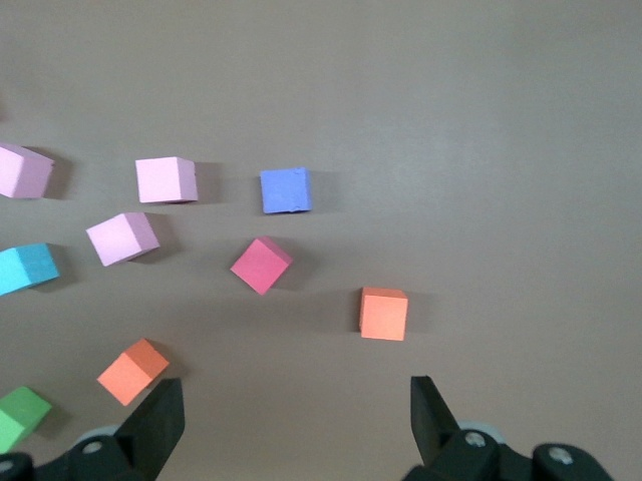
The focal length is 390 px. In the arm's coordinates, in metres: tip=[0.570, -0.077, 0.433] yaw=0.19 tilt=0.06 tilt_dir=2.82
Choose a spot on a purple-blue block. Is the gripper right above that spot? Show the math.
Purple-blue block: at (286, 185)
Where the gripper would land: (328, 256)
Gap right in the picture ≈ -0.054 m
Gap up in the picture ≈ 0.105 m
Picture right, in the arm's axes = (cos(yaw), sin(yaw)) = (cos(0.19), sin(0.19)) = (0.982, 0.189)
Picture up, in the arm's axes = (-sin(yaw), cos(yaw)) = (-0.189, 0.982)
Move = gap right × picture right + gap up × picture up = -0.054 × (0.982, 0.189) + 0.105 × (-0.189, 0.982) = (-0.073, 0.093) m
Goal = tip + move = (0.570, -0.077) + (-0.073, 0.093) = (0.497, 0.016) m
Distance to move = √((-0.073)² + 0.093²) = 0.118 m
Lined up (within 0.02 m)? 0.118 ≥ 0.02, so no
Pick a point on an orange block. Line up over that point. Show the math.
Orange block: at (384, 306)
Where the gripper would land: (328, 256)
Gap right in the picture ≈ 0.080 m
Gap up in the picture ≈ -0.064 m
Picture right, in the arm's axes = (cos(yaw), sin(yaw)) = (cos(0.19), sin(0.19)) = (0.982, 0.189)
Picture up, in the arm's axes = (-sin(yaw), cos(yaw)) = (-0.189, 0.982)
Move = gap right × picture right + gap up × picture up = 0.080 × (0.982, 0.189) + (-0.064) × (-0.189, 0.982) = (0.091, -0.048) m
Goal = tip + move = (0.570, -0.077) + (0.091, -0.048) = (0.661, -0.125) m
Distance to move = √(0.091² + (-0.048)²) = 0.103 m
Lined up before the move (within 0.02 m)? 0.103 ≥ 0.02, so no
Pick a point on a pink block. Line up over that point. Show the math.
Pink block: at (262, 265)
Where the gripper would land: (328, 256)
Gap right in the picture ≈ -0.090 m
Gap up in the picture ≈ -0.004 m
Picture right, in the arm's axes = (cos(yaw), sin(yaw)) = (cos(0.19), sin(0.19)) = (0.982, 0.189)
Picture up, in the arm's axes = (-sin(yaw), cos(yaw)) = (-0.189, 0.982)
Move = gap right × picture right + gap up × picture up = -0.090 × (0.982, 0.189) + (-0.004) × (-0.189, 0.982) = (-0.088, -0.021) m
Goal = tip + move = (0.570, -0.077) + (-0.088, -0.021) = (0.482, -0.098) m
Distance to move = √((-0.088)² + (-0.021)²) = 0.090 m
Lined up before the move (within 0.02 m)? 0.090 ≥ 0.02, so no
